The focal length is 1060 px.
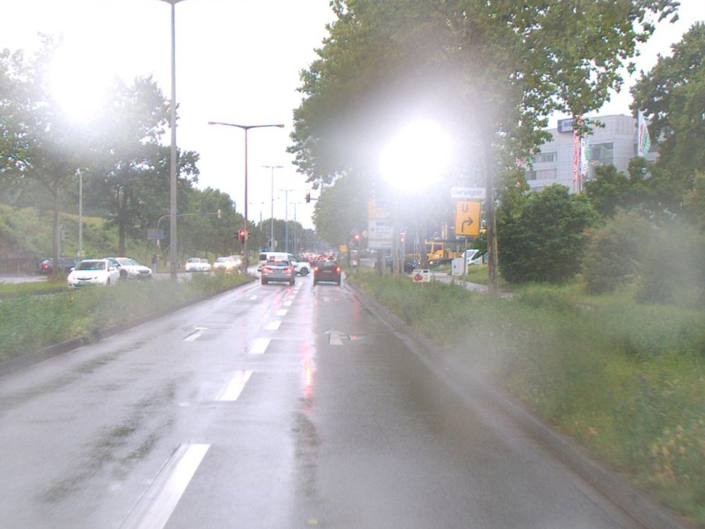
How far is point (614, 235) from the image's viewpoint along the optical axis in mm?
42808

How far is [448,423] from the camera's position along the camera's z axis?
909 inches

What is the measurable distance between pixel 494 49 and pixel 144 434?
14.0 metres

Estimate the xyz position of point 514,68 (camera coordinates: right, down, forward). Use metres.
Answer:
(3.39, -3.90, 22.22)

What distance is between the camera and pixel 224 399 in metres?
11.6

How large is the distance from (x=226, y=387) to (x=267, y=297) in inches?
1883

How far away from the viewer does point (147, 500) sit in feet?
22.3

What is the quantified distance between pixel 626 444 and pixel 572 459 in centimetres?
99

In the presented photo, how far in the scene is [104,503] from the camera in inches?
264

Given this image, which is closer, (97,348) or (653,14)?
(653,14)

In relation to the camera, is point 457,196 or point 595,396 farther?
point 457,196

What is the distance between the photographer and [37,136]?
52495 millimetres

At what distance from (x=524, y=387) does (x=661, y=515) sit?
5305 mm

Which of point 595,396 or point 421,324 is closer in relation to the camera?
point 595,396

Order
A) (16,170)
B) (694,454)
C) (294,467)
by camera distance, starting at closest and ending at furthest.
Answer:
(694,454), (294,467), (16,170)

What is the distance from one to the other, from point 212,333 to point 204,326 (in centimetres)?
199

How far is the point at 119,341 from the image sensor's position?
19150 millimetres

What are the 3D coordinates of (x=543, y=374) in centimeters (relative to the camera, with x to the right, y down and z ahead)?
(192, 105, 1070)

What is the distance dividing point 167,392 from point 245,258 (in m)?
62.1

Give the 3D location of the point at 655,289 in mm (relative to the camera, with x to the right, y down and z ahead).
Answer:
(10048, 780, 35346)

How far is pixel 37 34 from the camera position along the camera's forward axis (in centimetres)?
5584

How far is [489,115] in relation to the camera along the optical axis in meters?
20.7

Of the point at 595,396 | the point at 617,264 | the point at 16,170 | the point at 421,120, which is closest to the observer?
the point at 595,396
